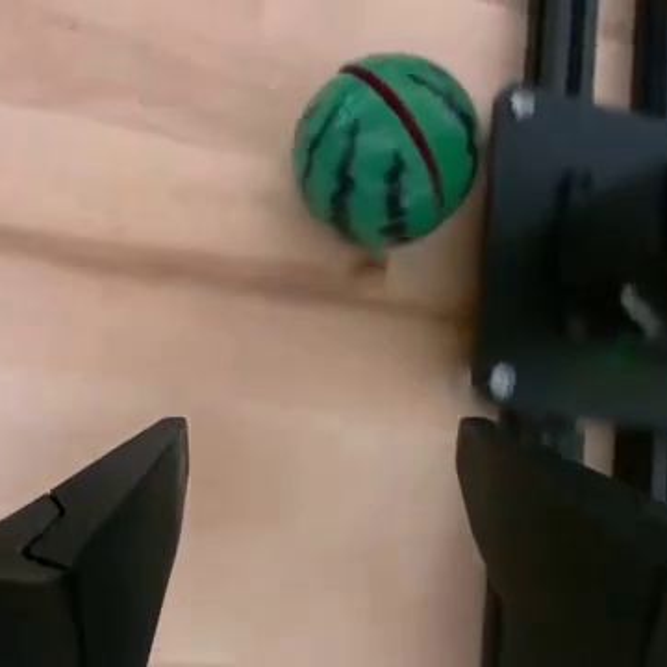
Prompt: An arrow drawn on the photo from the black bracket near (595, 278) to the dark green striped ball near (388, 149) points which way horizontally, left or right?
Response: Left

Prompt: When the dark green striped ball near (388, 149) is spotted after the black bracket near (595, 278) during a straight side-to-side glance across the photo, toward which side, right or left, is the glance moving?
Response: Left

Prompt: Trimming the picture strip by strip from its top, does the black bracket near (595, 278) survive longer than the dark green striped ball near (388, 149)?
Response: Yes

